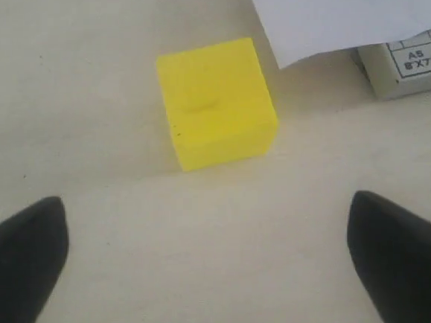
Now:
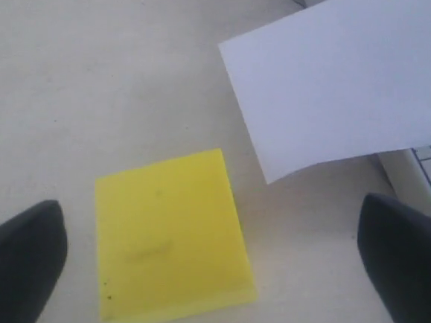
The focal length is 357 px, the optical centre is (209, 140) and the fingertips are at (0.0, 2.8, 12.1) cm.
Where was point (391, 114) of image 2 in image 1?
[373, 17]
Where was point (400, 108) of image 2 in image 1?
[380, 12]
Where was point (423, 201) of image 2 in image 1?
[391, 80]
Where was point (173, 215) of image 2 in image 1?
[218, 83]
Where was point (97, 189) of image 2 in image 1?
[159, 65]
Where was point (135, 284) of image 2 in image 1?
[195, 126]
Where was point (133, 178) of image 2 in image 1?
[186, 58]
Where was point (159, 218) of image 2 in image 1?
[208, 85]
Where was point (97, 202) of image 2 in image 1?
[161, 75]
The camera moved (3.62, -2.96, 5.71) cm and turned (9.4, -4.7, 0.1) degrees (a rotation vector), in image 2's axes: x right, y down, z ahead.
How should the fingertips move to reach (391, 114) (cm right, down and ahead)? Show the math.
In image 1: (373, 17)
Lens distortion: small
Corrected for the turn = (373, 17) rotated by (-9.4, 4.7, -0.1) degrees = (402, 76)
Disparity in y = 76 − 114 = -38 px
Pixels from centre = 76 − 140 = -64 px
Depth = (focal length × move down − pixels from centre × move ahead) ÷ disparity = (357 × (-2.96) − (-64) × 5.71) ÷ (-38) = (-1056.72 − (-365.44)) ÷ (-38) = -691.28 ÷ (-38) = 18.2 cm
Right of the camera = (x − centre x) × depth ÷ focal length = (391 − 209) × 18.2 ÷ 357 = 9.3 cm
Down from the camera = (y − centre y) × depth ÷ focal length = (114 − 140) × 18.2 ÷ 357 = -1.3 cm
Offset = (right, down, depth) − fingertips = (9.3, -1.3, 18.2) − (0.0, 2.8, 12.1) = (9.3, -4.1, 6.1) cm
Between the fingers? no
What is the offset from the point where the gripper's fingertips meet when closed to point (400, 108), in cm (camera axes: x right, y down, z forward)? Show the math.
In image 1: (380, 12)
Lens distortion: small
Corrected for the turn = (380, 12) rotated by (-9.4, 4.7, -0.1) degrees = (409, 71)
Disparity in y = 71 − 108 = -37 px
Pixels from centre = 71 − 140 = -69 px
Depth = (focal length × move down − pixels from centre × move ahead) ÷ disparity = (357 × (-2.96) − (-69) × 5.71) ÷ (-37) = (-1056.72 − (-393.99)) ÷ (-37) = -662.73 ÷ (-37) = 17.9 cm
Right of the camera = (x − centre x) × depth ÷ focal length = (400 − 209) × 17.9 ÷ 357 = 9.6 cm
Down from the camera = (y − centre y) × depth ÷ focal length = (108 − 140) × 17.9 ÷ 357 = -1.6 cm
Offset = (right, down, depth) − fingertips = (9.6, -1.6, 17.9) − (0.0, 2.8, 12.1) = (9.6, -4.4, 5.8) cm
Between the fingers? no
